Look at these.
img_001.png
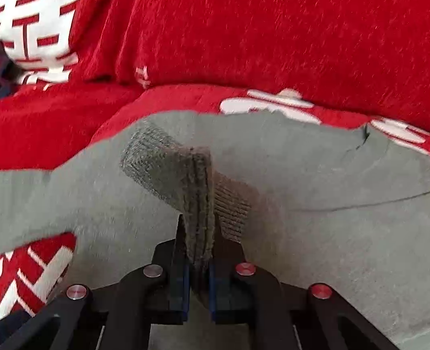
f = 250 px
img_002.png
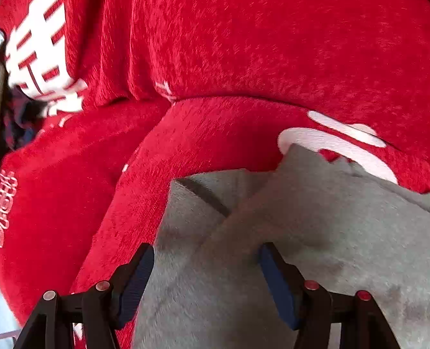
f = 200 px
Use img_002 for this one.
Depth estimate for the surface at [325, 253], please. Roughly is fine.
0.11 m

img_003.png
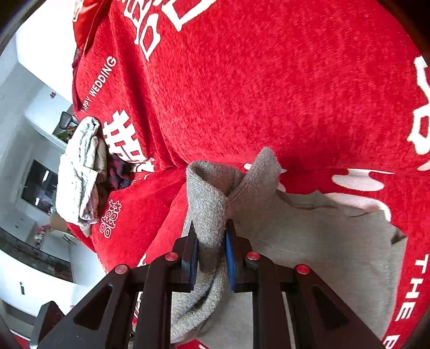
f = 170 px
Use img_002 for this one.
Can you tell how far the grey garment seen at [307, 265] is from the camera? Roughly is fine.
0.11 m

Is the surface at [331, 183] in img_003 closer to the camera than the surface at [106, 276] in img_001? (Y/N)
N

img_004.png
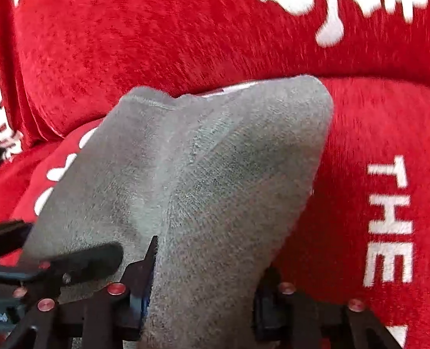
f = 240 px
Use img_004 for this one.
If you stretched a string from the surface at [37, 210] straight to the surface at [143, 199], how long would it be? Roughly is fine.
0.24 m

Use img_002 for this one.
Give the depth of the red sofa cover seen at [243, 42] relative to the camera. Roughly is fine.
0.14 m

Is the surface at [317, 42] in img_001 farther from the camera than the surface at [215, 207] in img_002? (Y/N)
Y

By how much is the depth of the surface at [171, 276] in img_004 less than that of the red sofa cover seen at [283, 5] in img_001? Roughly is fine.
0.15 m

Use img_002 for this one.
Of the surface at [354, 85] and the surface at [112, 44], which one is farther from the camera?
the surface at [112, 44]

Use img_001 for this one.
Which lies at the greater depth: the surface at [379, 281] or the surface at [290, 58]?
the surface at [290, 58]

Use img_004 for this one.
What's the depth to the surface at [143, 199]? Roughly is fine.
0.16 m

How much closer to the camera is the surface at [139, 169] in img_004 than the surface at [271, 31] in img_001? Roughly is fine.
0.08 m

